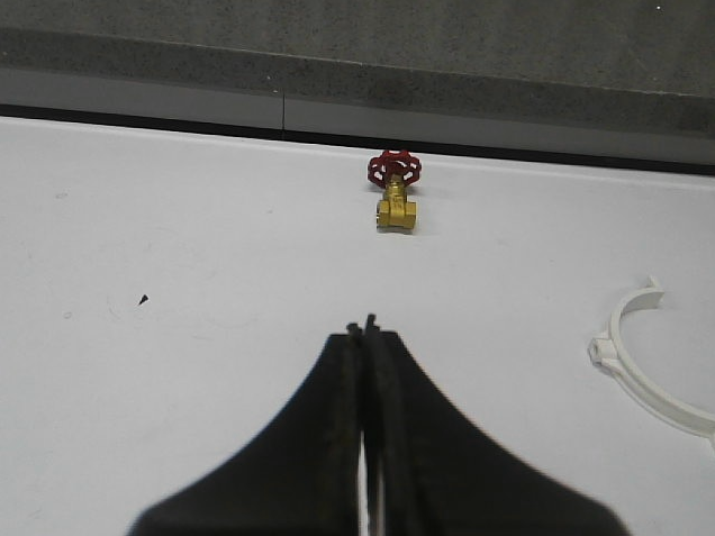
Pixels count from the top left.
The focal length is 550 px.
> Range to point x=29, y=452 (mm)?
333
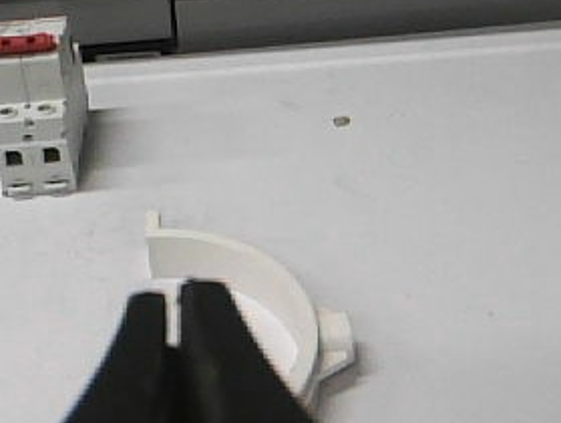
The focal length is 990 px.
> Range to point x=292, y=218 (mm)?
438
